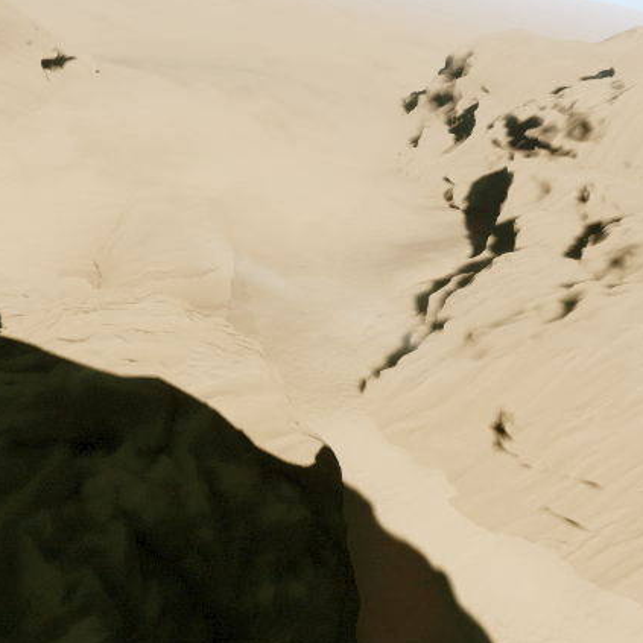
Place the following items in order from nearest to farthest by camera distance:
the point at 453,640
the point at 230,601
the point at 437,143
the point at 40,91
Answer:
the point at 230,601, the point at 453,640, the point at 40,91, the point at 437,143

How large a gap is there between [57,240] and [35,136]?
11079 mm

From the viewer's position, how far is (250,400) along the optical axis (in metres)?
16.2

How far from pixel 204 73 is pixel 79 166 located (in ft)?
95.6

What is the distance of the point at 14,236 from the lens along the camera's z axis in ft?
95.7

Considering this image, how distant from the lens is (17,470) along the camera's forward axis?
469 inches

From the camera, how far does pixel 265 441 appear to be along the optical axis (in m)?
16.3

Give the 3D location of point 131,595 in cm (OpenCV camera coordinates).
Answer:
(-423, 590, 1103)

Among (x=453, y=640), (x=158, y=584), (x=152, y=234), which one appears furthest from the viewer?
(x=152, y=234)

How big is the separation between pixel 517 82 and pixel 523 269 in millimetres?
42619

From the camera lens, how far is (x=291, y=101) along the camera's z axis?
5984cm

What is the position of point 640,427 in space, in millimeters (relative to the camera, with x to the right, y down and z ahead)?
(14377, 4585, 25241)

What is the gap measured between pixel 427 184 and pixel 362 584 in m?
42.6

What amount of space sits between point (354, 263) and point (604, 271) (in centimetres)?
1678

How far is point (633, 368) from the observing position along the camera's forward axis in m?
25.9

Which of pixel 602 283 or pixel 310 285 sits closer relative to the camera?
pixel 602 283

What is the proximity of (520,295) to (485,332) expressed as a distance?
12.4 feet

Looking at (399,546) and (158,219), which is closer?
(399,546)

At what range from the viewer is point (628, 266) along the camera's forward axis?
31027 millimetres

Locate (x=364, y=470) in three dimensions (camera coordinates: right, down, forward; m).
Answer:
(2.06, 7.81, 28.07)

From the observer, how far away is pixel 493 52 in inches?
2621

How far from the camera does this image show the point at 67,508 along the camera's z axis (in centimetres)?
1153

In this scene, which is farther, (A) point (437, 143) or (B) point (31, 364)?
(A) point (437, 143)
